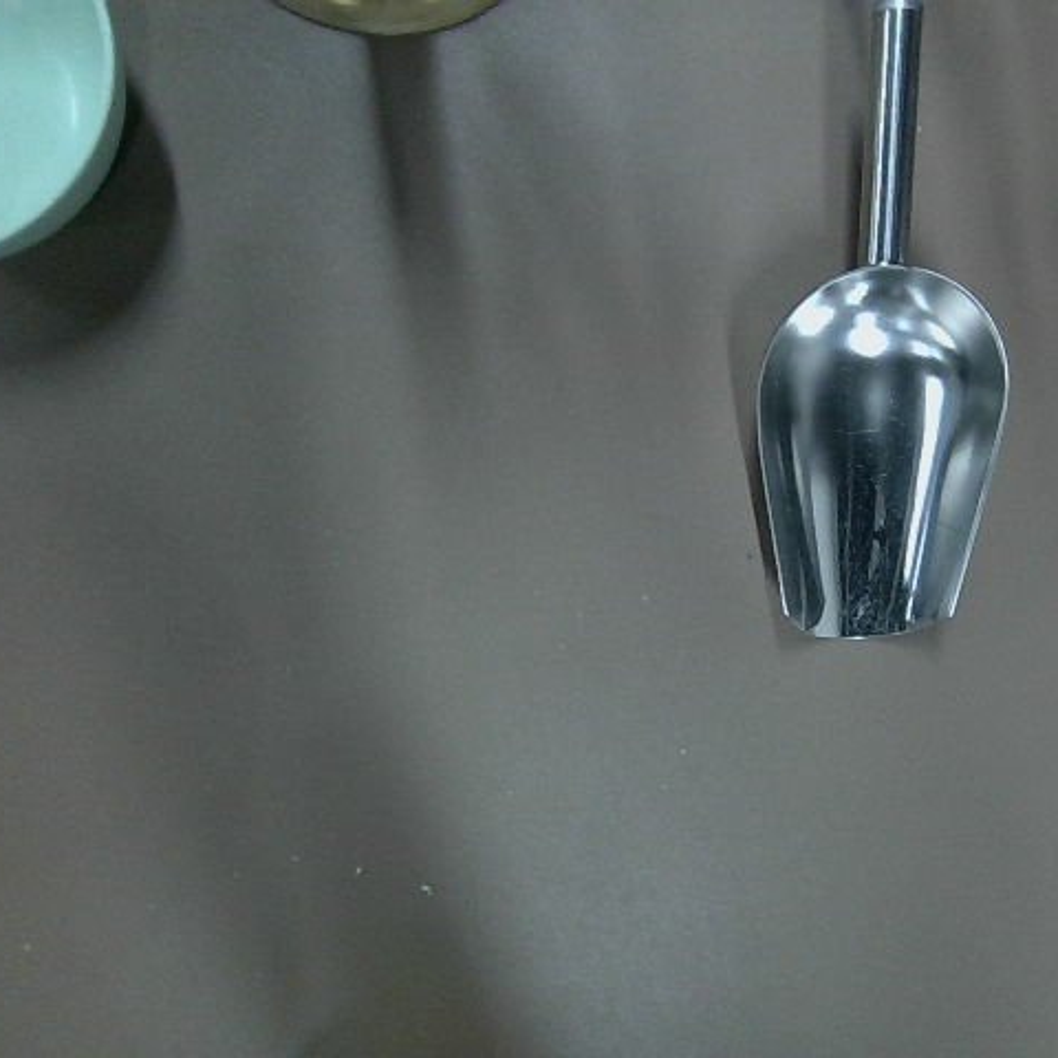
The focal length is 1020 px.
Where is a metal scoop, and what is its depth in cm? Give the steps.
Location: (882, 391)
Opposite edges: (790, 318), (990, 318)
Size in pixels = 990 - 790 = 200 px
True size ≈ 7.4 cm
Distance from the camera = focal length * true size / size in pixels = 1020 * 7.4 / 200 = 37.7 cm
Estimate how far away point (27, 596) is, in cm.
37.7
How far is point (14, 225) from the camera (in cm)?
32.1
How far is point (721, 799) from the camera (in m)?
0.413
